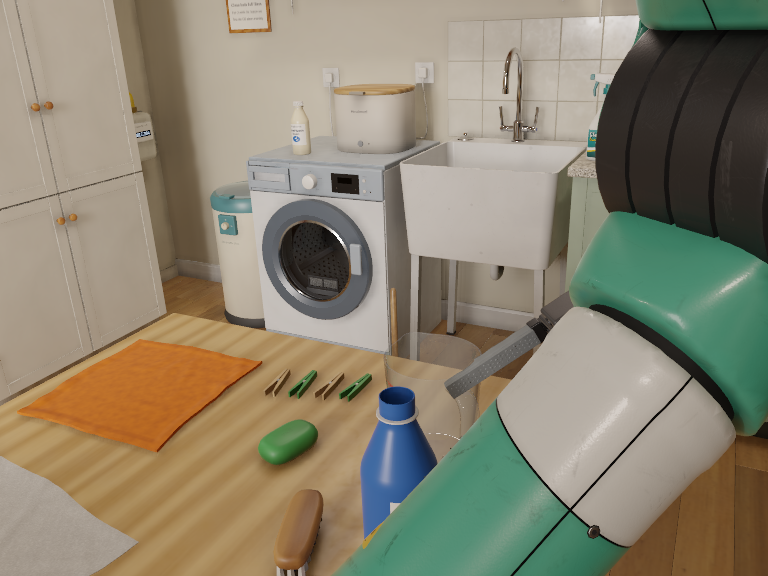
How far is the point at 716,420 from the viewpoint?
19.8cm

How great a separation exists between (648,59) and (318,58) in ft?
9.71

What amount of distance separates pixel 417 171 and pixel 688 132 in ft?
7.01

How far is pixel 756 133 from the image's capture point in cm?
17.5

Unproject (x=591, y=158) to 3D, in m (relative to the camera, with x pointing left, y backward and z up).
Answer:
(-0.672, -2.147, 0.419)

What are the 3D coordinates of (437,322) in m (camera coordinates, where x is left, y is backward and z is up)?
(-0.247, -3.062, -0.159)

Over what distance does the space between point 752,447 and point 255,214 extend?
1968 mm

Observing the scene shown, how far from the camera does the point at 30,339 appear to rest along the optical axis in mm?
2554

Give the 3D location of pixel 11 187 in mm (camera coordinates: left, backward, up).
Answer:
(1349, -2402, 364)

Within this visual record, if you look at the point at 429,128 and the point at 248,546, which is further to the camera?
the point at 429,128

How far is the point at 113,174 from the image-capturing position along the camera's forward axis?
279.6 centimetres

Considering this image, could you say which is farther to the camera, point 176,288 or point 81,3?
point 176,288

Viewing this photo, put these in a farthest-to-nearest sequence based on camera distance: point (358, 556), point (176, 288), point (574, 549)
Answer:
point (176, 288) > point (358, 556) > point (574, 549)

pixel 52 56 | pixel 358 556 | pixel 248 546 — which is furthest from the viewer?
pixel 52 56

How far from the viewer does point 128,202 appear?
289.3cm

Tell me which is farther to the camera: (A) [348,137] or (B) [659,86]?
(A) [348,137]

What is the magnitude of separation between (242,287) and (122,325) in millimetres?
550

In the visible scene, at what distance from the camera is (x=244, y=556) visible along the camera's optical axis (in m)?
0.70

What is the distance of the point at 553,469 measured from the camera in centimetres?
19.6

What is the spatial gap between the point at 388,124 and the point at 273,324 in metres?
0.97

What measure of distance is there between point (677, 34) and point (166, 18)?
351.4 centimetres

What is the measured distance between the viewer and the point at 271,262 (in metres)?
2.67

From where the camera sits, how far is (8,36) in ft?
7.60
